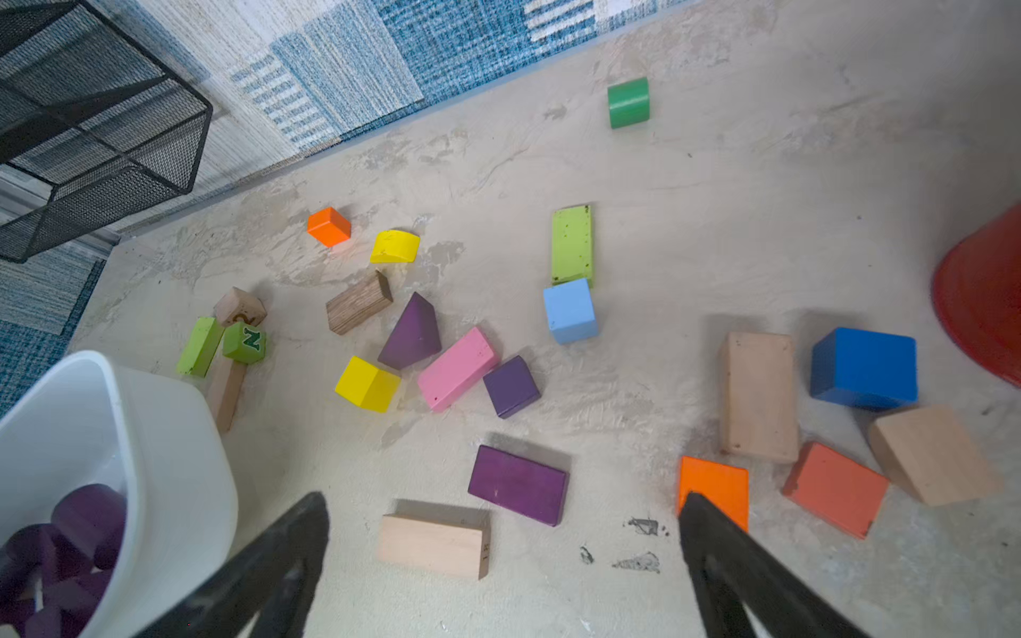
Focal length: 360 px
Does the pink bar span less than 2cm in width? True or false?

false

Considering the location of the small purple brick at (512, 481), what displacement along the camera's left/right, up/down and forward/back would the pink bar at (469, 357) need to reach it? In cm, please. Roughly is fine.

3 right; 7 down; 4 back

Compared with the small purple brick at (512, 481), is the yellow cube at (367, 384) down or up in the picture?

up

